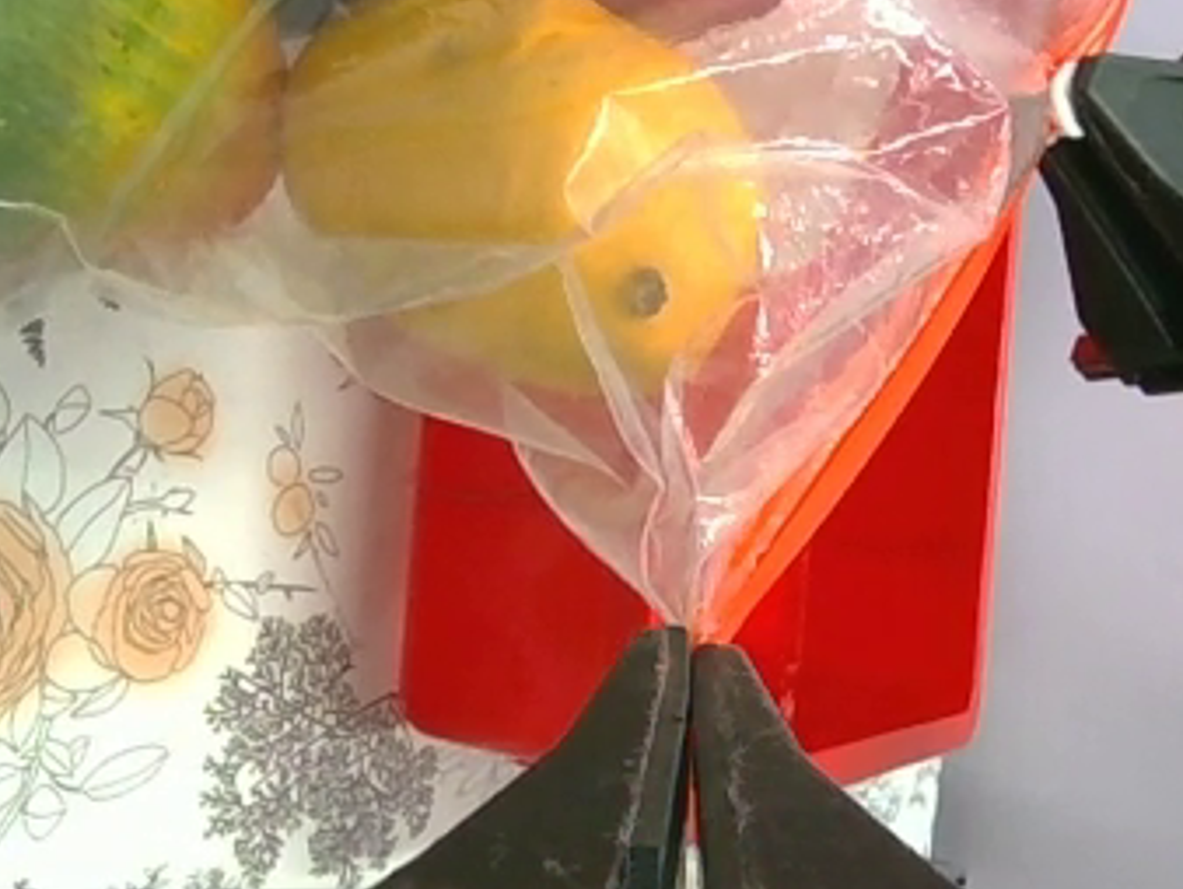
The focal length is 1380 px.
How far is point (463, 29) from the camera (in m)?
0.152
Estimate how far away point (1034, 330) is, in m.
0.846
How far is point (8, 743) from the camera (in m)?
0.240
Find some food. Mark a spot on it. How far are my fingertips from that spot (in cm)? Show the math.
Where the fingertips would meet: at (687, 676), depth ~ 14.9 cm
Food: at (474, 110), depth ~ 14.8 cm
Forward = object depth - fingertip depth = 14.8 - 14.9 = -0.1 cm
Right of the fingertips ~ -2.3 cm
Down from the fingertips ~ -6.1 cm
Total distance = sqrt(forward**2 + right**2 + down**2) = sqrt((-0.1)**2 + (-2.3)**2 + (-6.1)**2) = 6.5 cm
